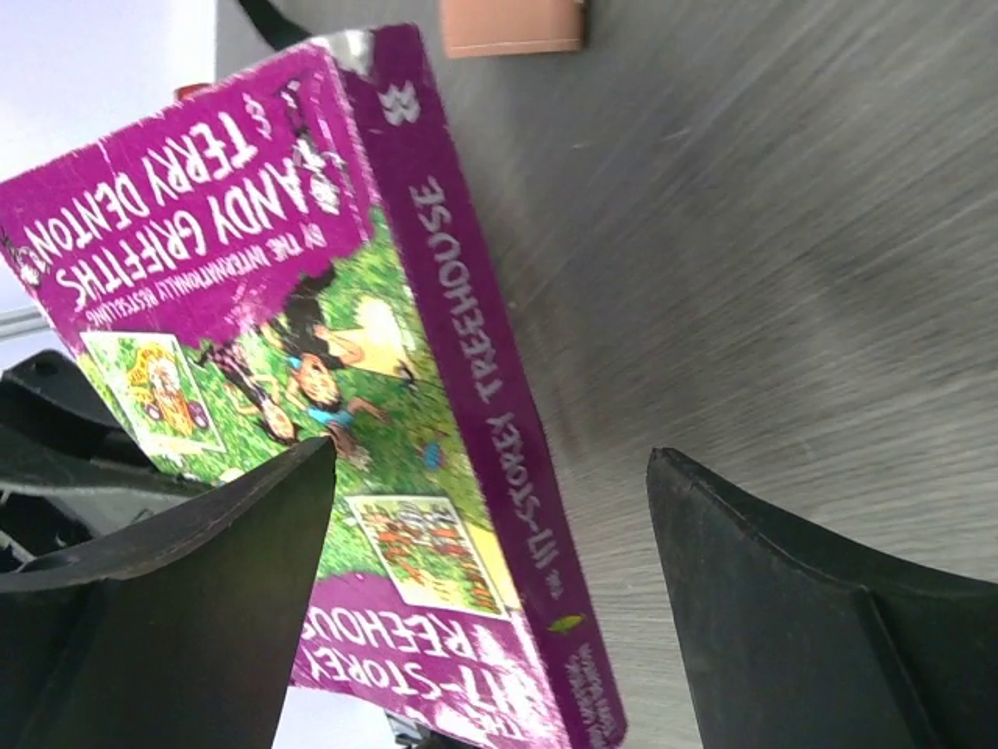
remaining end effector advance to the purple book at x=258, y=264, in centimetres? about 2.1 centimetres
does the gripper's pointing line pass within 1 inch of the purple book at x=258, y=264 no
